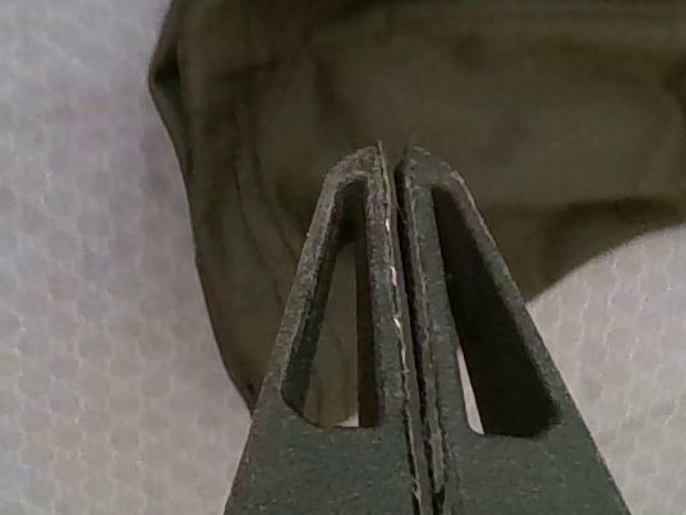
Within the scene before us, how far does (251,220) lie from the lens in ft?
0.569

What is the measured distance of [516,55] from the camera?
17.4 centimetres

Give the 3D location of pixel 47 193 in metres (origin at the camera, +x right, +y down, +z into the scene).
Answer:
(-0.063, -0.014, 0.174)

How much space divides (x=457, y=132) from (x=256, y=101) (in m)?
0.043

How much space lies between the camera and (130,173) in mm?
175

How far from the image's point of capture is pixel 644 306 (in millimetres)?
196

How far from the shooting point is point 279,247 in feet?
0.573

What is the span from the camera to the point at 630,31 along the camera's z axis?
0.171m

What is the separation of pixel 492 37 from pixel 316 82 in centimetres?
3.8

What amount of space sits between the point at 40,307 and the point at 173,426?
0.039 m

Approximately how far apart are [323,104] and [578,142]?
0.180ft

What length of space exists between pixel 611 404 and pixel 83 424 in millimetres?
121

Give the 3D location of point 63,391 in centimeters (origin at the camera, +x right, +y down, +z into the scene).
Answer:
(-6.1, 2.9, 18.2)

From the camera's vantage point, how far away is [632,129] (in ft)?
0.589

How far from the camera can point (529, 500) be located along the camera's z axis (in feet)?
0.253

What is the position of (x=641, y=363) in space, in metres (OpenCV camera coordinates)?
(0.070, 0.024, 0.198)

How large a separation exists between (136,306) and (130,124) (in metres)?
0.039

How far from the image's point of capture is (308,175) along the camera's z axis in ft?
0.567
